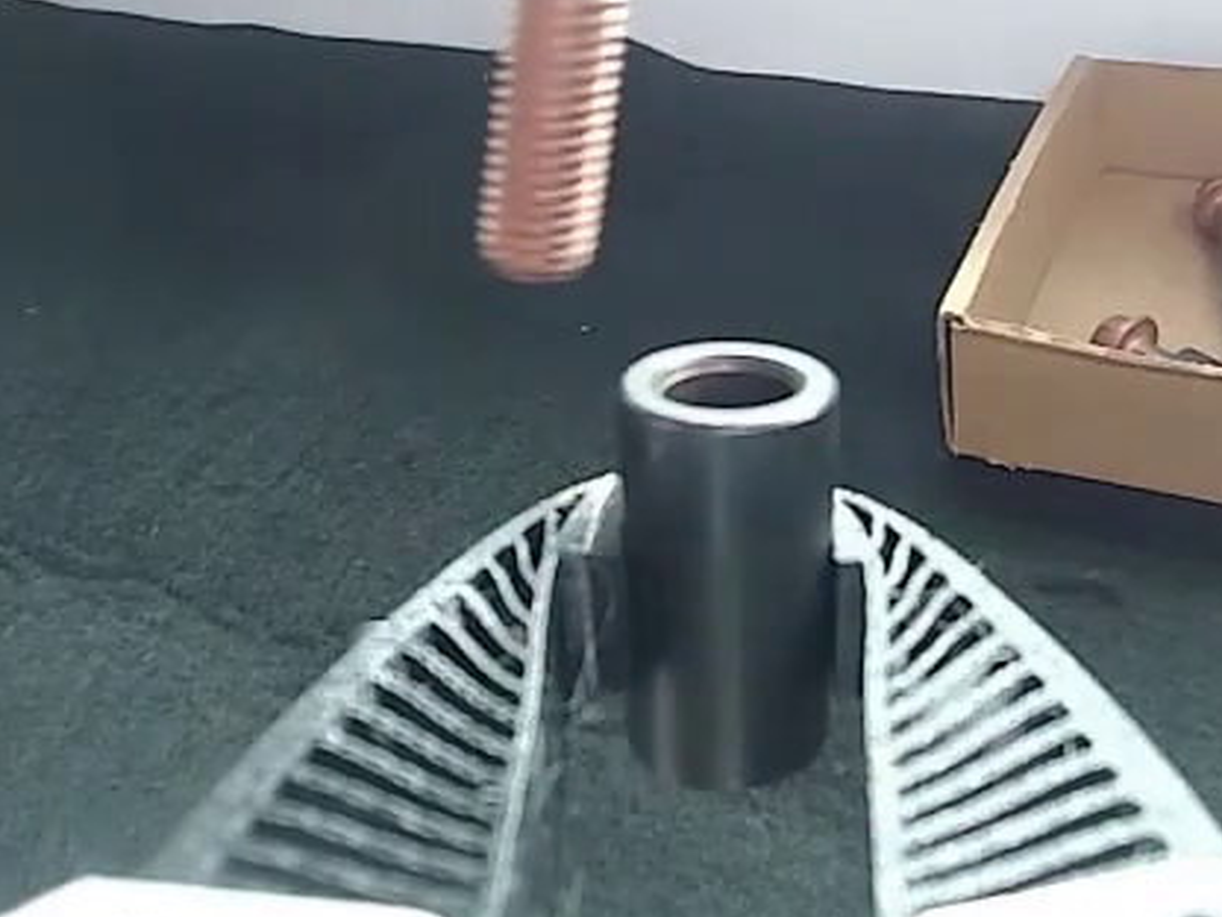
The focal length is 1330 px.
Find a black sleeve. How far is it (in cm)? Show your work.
Location: (727, 556)
Endpoints: (728, 342), (728, 786)
Span in pixels = 786 − 342 = 444 px
True span ≈ 4.1 cm
Depth = focal length × true span ÷ span in pixels = 1330 × 4.1 ÷ 444 = 12.3 cm
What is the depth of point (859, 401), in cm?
35.7
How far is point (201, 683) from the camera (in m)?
0.295
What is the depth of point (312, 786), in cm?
9.0
